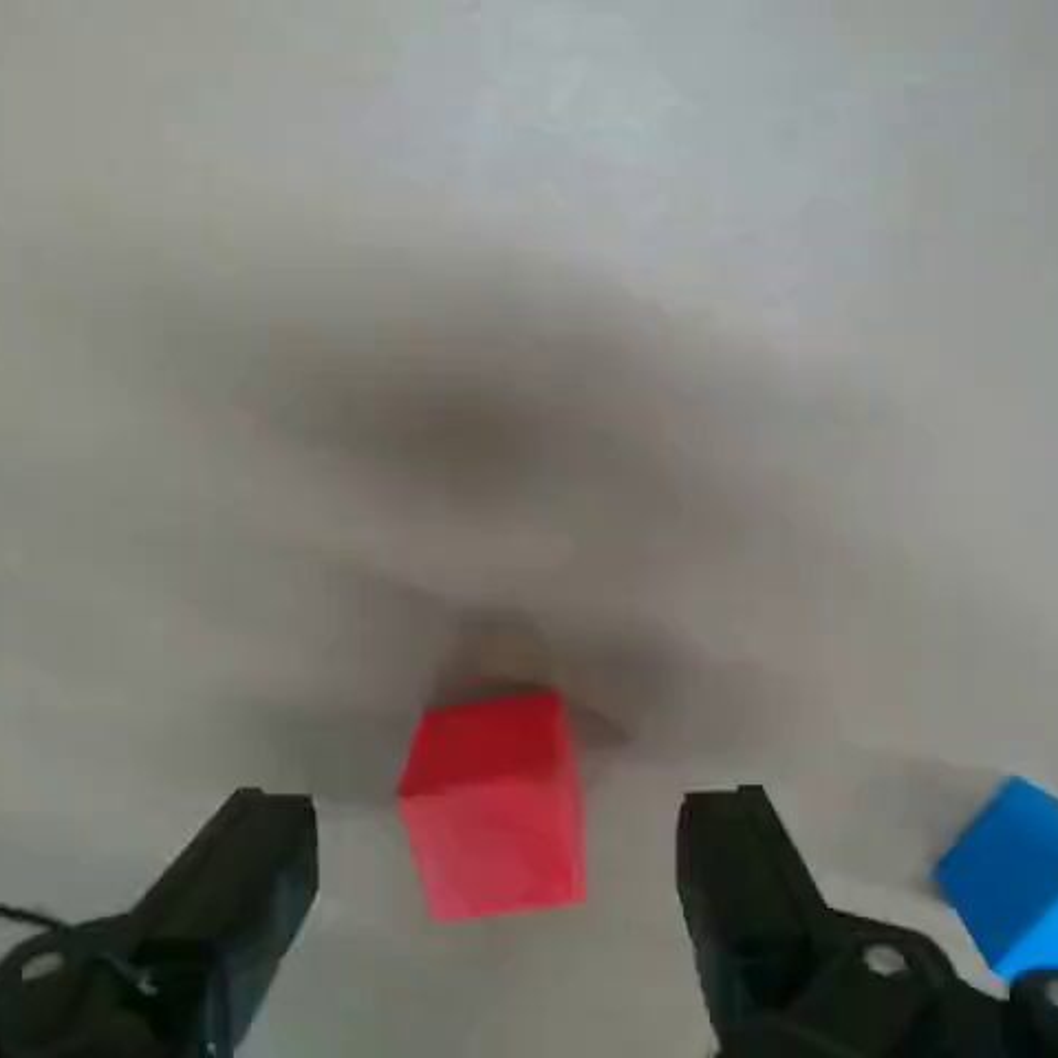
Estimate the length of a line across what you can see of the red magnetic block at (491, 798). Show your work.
Physical span ≈ 5.3 cm
Edge pixels: (481, 682), (501, 915)
Span in the image = √((501 − 481)² + (915 − 682)²) = 234 px
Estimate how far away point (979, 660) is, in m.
0.206
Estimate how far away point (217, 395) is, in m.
0.185
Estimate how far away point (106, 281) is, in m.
0.177
